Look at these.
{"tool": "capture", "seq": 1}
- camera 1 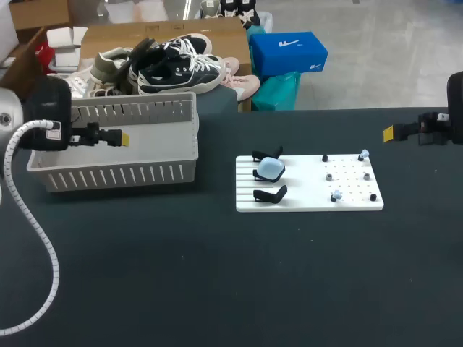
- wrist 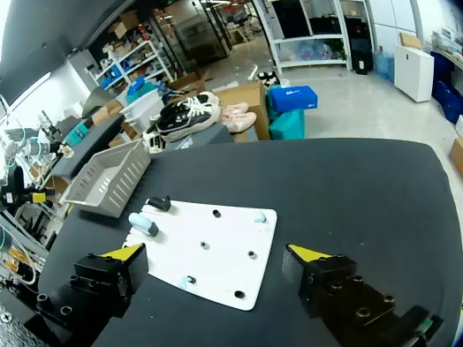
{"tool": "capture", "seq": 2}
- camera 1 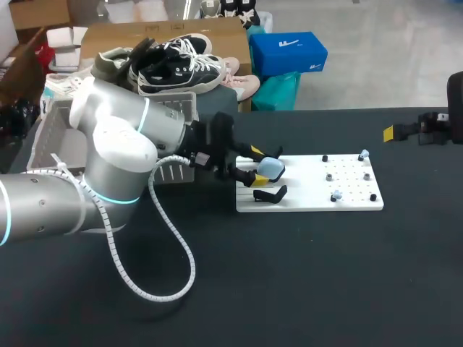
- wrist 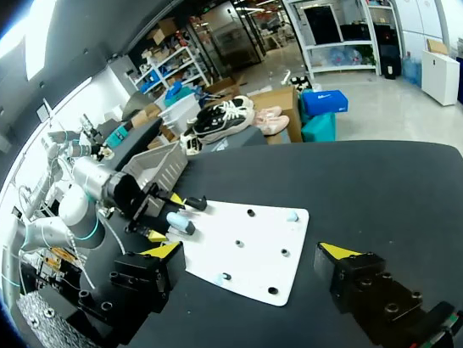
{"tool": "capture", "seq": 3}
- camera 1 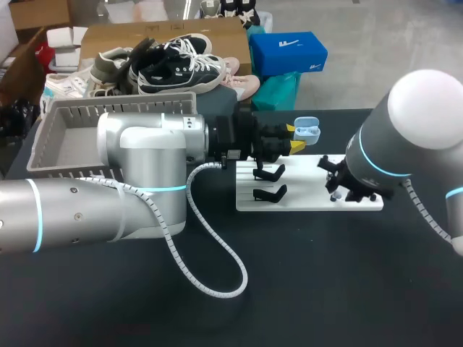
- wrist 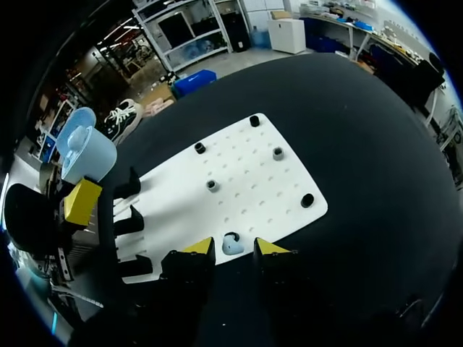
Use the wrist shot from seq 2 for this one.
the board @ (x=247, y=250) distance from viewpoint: 10.7 in
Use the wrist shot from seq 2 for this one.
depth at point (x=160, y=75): 139.0 in
